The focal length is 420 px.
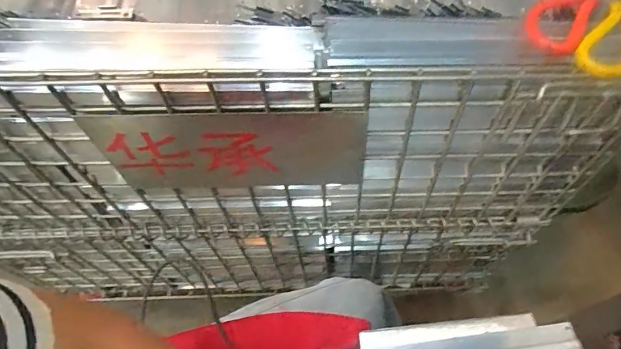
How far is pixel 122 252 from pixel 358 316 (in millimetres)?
465

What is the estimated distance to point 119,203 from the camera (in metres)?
0.627

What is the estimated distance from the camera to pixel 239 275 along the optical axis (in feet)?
2.953

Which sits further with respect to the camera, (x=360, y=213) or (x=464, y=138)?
(x=360, y=213)

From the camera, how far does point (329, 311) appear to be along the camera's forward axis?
0.562 metres

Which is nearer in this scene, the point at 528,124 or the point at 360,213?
the point at 528,124

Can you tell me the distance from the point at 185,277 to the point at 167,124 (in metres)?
0.538

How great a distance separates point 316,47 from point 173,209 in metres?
0.351

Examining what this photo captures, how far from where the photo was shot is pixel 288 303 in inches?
22.31

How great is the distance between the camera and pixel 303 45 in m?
0.423

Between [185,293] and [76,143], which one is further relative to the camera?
[185,293]

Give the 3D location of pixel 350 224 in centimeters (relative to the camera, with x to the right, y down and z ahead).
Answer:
(6.6, 8.0, 67.4)

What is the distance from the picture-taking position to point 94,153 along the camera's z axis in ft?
1.725

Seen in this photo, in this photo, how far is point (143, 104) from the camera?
17.49 inches

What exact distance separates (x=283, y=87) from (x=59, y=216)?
44.3 centimetres

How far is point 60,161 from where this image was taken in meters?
0.533

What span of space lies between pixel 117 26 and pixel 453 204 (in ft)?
1.619

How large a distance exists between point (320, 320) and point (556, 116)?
1.230ft

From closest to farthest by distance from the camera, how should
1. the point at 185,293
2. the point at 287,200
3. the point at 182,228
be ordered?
the point at 287,200 < the point at 182,228 < the point at 185,293

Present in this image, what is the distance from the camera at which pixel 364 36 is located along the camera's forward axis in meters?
0.400

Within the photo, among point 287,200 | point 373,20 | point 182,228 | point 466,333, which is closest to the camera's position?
point 373,20

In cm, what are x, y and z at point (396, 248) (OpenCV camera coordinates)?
(16.1, 13.9, 77.9)

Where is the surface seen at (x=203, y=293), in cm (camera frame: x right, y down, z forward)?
(-24.0, 27.0, 98.2)
